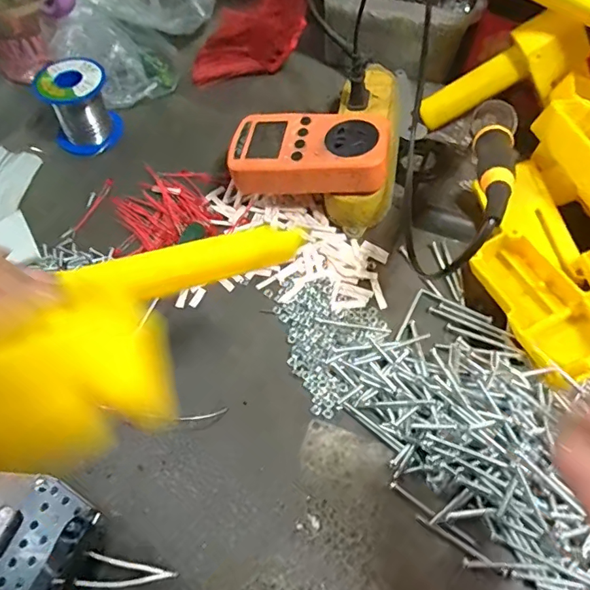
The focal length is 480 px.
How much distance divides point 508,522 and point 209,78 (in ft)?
1.578

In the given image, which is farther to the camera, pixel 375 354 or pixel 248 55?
pixel 248 55

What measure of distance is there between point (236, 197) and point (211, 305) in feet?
0.358

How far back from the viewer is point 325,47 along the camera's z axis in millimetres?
536

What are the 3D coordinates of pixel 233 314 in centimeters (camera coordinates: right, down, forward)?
(-4.8, 1.5, 37.7)

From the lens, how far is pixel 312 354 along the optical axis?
0.357 metres

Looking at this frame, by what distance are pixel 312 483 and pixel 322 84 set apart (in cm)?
44.0

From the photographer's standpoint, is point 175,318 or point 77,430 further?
point 175,318

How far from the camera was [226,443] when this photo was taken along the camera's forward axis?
32.6 cm

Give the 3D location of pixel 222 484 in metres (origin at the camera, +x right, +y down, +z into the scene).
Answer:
(-0.047, 0.122, 0.314)

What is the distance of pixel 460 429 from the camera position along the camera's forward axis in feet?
0.988

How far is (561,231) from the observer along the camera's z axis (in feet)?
1.214

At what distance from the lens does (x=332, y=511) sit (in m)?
0.302

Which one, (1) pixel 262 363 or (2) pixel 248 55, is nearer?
(1) pixel 262 363

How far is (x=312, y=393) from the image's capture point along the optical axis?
1.133ft

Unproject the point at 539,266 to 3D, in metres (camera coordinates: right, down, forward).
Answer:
(0.176, -0.021, 0.356)

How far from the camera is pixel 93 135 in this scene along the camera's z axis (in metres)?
0.453

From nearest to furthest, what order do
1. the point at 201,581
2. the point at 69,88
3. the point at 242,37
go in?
1. the point at 201,581
2. the point at 69,88
3. the point at 242,37

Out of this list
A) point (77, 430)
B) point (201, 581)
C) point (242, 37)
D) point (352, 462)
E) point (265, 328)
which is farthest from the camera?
point (242, 37)

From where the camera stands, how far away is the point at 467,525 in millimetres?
304

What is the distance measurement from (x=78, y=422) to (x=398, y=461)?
0.840ft

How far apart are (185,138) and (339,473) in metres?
0.346

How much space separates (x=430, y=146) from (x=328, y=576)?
36.9 cm
